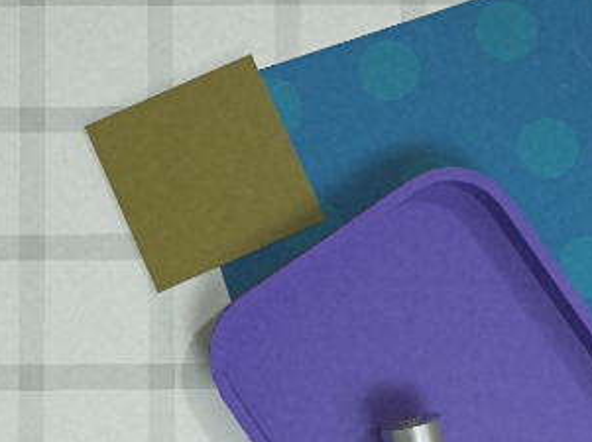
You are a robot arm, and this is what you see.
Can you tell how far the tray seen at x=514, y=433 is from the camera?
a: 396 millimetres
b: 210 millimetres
a
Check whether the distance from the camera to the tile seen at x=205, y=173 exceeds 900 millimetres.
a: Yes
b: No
b
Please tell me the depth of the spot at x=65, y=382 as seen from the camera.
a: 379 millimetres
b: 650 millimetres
a
